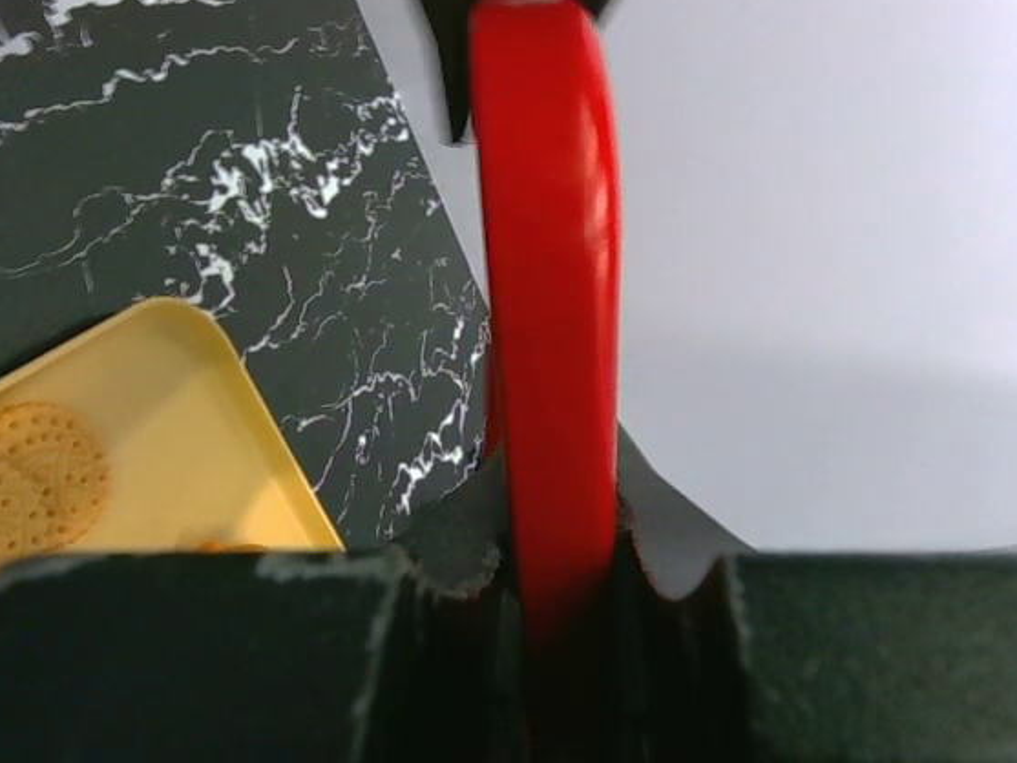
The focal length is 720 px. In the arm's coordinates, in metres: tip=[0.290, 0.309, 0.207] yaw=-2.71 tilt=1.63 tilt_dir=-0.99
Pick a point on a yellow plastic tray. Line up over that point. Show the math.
Yellow plastic tray: pixel (207, 470)
Going straight down, the gripper lands: left of the image
Gap right in the image ≈ 0.064 m
Gap up in the image ≈ 0.092 m
Image right, in the arm's axes = (cos(yaw), sin(yaw)) = (cos(-2.71), sin(-2.71)) = (-0.908, -0.418)
Image up, in the arm's axes = (-sin(yaw), cos(yaw)) = (0.418, -0.908)
Move = gap right * image right + gap up * image up = 0.064 * (-0.908, -0.418) + 0.092 * (0.418, -0.908) = (-0.020, -0.110) m
New position = tip + move = (0.290, 0.309) + (-0.020, -0.110) = (0.270, 0.199) m
Distance to move = sqrt((-0.020)^2 + (-0.110)^2) = 0.112 m
Already lined up (within 0.02 m)? 0.112 >= 0.02, so no
